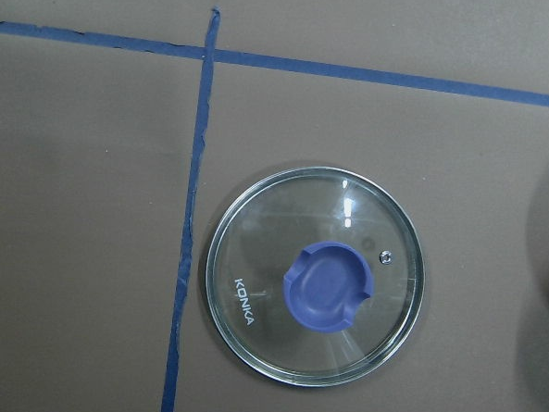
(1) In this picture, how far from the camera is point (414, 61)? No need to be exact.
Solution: ~0.35 m
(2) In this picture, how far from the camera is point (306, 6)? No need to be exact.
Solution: ~0.34 m
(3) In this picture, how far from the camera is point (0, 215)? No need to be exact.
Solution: ~0.33 m
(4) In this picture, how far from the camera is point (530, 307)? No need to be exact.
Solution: ~0.36 m
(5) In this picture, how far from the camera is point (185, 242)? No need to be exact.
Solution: ~0.34 m
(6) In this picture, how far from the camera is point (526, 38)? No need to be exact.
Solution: ~0.36 m
